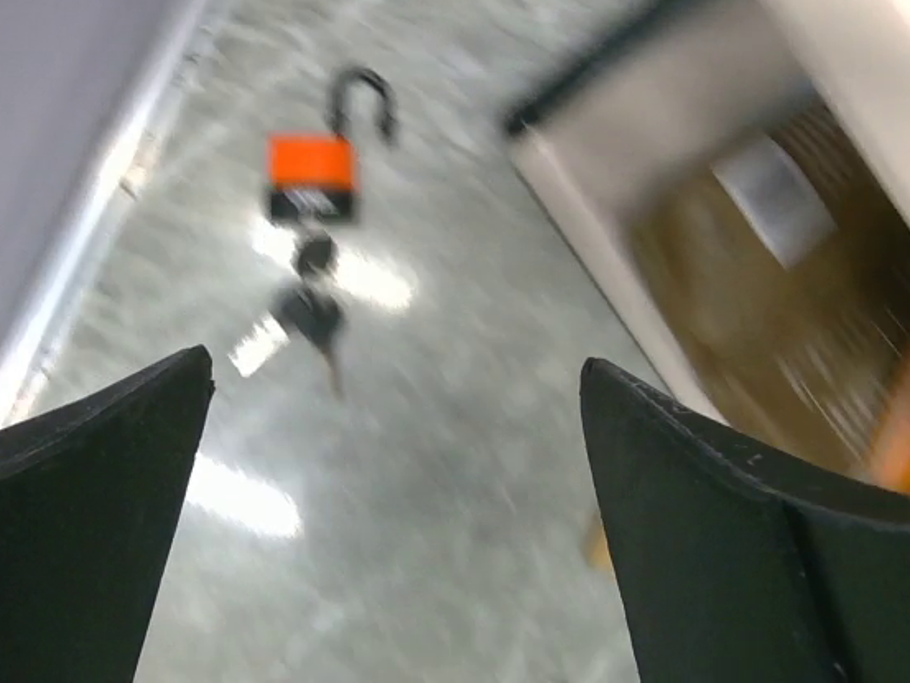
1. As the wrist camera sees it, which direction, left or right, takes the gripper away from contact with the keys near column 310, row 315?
Right
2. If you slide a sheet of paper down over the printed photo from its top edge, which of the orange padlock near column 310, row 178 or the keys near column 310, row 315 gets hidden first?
The orange padlock
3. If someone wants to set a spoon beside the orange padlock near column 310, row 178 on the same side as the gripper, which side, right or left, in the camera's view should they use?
Right
